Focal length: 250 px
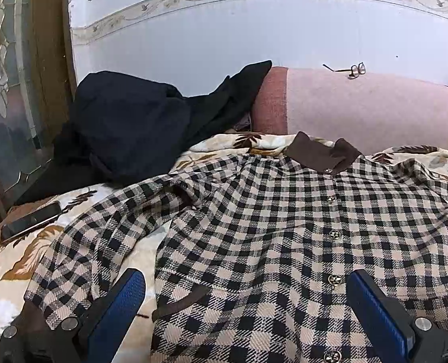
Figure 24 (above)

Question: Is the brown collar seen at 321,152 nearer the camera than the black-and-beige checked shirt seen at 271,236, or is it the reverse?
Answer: the black-and-beige checked shirt

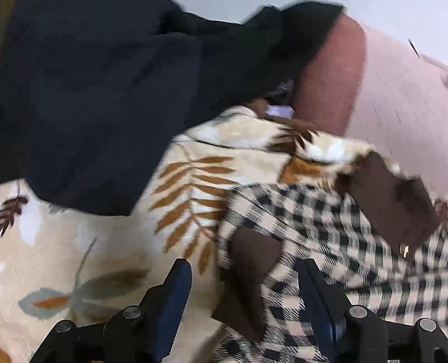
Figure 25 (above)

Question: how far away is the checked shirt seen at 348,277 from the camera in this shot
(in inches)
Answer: 8.5 inches

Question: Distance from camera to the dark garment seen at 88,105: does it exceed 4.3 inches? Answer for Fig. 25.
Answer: yes

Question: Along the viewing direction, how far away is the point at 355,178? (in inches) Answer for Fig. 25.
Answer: 11.6 inches

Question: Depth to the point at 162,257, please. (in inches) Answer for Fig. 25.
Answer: 8.7 inches

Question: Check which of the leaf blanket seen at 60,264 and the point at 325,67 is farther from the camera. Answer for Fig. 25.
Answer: the point at 325,67

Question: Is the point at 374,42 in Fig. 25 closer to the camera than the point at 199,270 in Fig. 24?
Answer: no

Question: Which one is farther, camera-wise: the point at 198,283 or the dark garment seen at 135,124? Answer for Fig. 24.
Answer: the dark garment seen at 135,124

